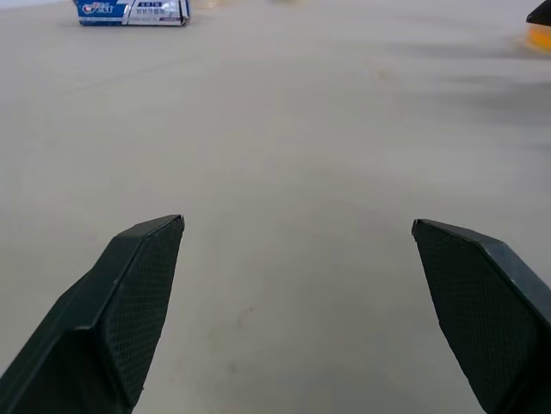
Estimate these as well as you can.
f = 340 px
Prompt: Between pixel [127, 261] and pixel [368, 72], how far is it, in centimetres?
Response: approx. 30 centimetres

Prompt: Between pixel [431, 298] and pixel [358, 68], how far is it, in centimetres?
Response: approx. 29 centimetres

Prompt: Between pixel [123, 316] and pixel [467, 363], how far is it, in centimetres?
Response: approx. 7 centimetres

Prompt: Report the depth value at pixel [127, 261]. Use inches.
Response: approx. 3 inches

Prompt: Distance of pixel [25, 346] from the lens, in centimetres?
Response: approx. 5 centimetres

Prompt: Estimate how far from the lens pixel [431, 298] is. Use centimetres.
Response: approx. 8 centimetres

